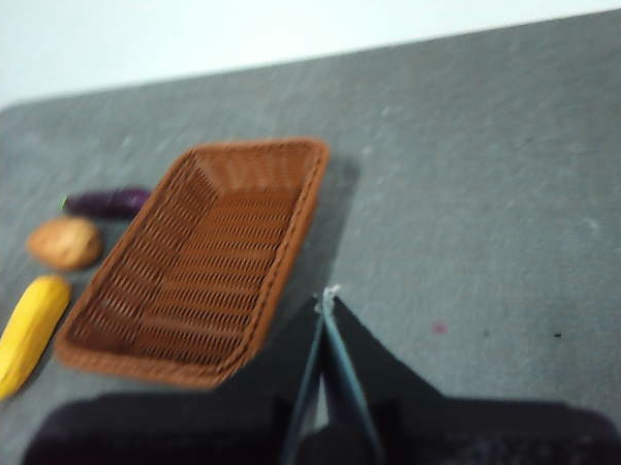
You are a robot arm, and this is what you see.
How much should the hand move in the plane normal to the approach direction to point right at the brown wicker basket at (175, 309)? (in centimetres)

left: 14.9 centimetres / down: 17.7 centimetres

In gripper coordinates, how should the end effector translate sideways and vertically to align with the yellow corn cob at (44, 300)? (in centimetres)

left: 28.5 centimetres / down: 17.7 centimetres

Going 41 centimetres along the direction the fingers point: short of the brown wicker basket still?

nope

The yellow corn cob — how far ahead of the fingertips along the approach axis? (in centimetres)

about 29.3 centimetres

